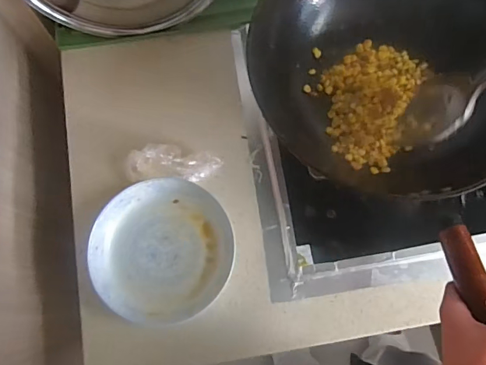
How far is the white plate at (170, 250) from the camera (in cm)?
59.8
